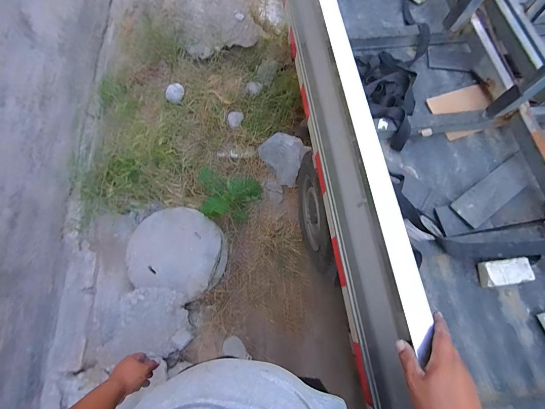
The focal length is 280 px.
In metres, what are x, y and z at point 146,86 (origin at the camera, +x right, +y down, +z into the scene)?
(-0.766, -0.717, 1.720)

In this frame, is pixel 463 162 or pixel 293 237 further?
pixel 293 237

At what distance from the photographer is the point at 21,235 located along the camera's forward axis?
1029 millimetres

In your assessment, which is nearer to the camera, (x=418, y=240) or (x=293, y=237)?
(x=418, y=240)

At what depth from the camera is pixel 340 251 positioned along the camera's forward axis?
822mm

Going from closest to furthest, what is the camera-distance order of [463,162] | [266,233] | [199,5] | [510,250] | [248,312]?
[510,250] → [463,162] → [248,312] → [266,233] → [199,5]

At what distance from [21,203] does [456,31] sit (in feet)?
5.808

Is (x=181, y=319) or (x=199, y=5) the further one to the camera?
(x=199, y=5)

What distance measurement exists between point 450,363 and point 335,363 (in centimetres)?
101.8

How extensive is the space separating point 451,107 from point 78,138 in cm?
163.1

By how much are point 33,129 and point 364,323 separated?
1.403m

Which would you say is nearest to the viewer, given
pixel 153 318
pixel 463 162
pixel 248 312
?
pixel 463 162

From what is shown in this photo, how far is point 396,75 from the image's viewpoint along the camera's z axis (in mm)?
1046

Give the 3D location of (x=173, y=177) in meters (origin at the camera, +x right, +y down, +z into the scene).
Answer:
(-0.510, -0.138, 1.468)

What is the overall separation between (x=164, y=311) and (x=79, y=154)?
0.868m

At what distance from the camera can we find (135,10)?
193.8 centimetres

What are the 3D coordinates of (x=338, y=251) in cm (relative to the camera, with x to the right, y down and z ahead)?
(19.7, 14.2, 84.8)

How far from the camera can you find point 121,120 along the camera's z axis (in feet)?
5.001

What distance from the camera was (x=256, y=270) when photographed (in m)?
1.456

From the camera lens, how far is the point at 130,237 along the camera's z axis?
1.385 m

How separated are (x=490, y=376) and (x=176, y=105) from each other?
182.5 cm

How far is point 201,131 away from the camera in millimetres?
1682

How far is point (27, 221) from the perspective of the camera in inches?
41.70
